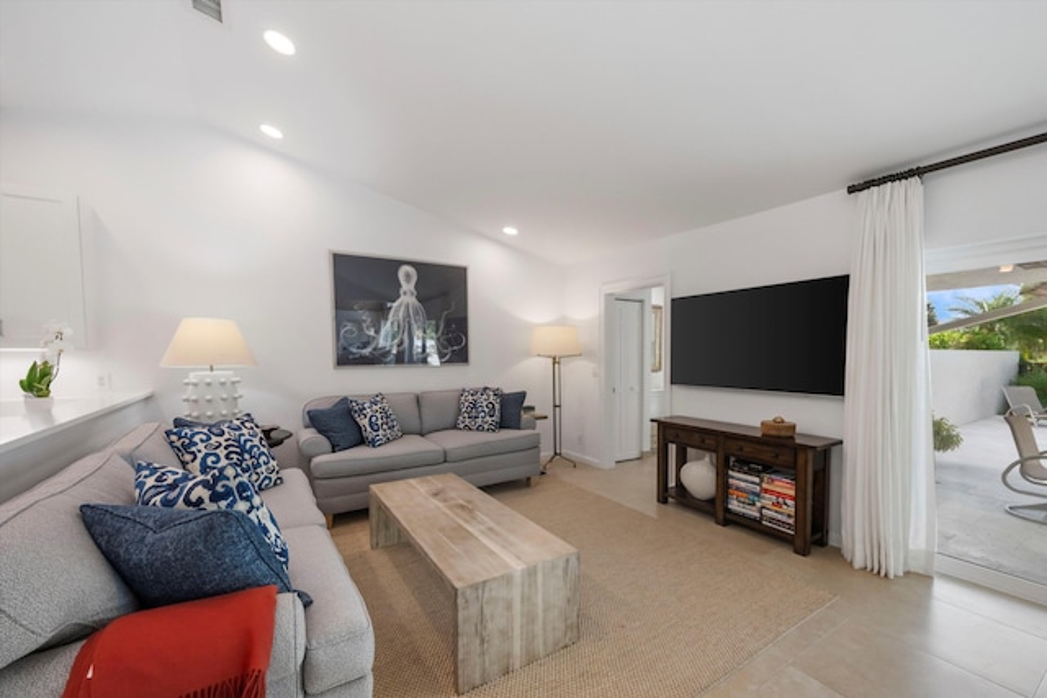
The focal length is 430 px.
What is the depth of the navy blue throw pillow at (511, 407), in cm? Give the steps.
Endpoints: (513, 391), (513, 429)
Real size ~ 37.1 cm
Apparent size = 429 - 391 = 38 px
Distance from the camera = focal length * real size / apparent size = 430 * 37.1 / 38 = 419.8 cm
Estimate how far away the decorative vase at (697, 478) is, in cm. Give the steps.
Endpoints: (705, 456), (705, 501)
Real size ~ 35.0 cm
Apparent size = 501 - 456 = 45 px
Distance from the camera = focal length * real size / apparent size = 430 * 35.0 / 45 = 334.4 cm
